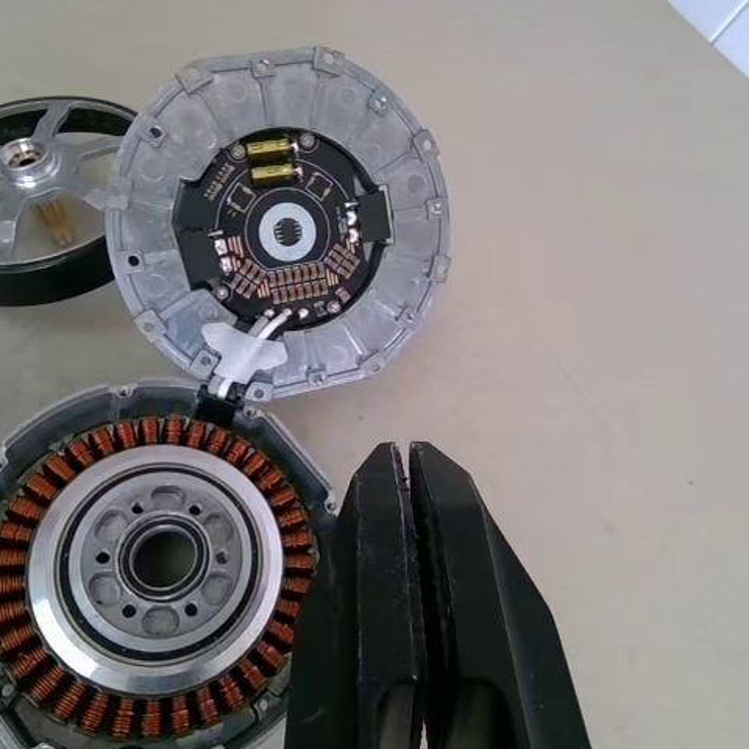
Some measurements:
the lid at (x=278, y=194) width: 9 cm
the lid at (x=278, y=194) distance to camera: 17 cm
